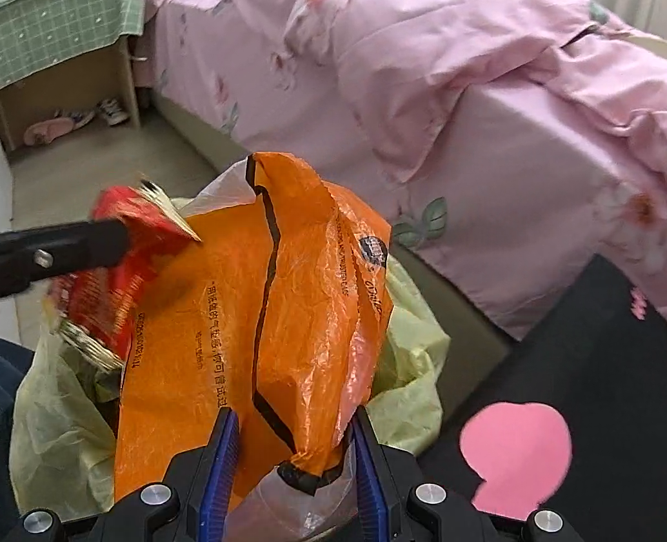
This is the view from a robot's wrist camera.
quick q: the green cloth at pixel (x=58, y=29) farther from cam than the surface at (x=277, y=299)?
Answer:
Yes
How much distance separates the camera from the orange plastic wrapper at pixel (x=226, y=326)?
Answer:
About 14.1 cm
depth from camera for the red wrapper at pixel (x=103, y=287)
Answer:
About 15.1 cm
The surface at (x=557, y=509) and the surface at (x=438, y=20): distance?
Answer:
About 45.5 cm
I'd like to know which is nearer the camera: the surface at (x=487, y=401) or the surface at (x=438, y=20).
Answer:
The surface at (x=487, y=401)
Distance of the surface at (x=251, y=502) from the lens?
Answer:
About 8.5 cm
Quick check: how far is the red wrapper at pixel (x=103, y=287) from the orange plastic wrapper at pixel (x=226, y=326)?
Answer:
About 6.2 cm
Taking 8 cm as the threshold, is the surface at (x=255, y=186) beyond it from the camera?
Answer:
Yes
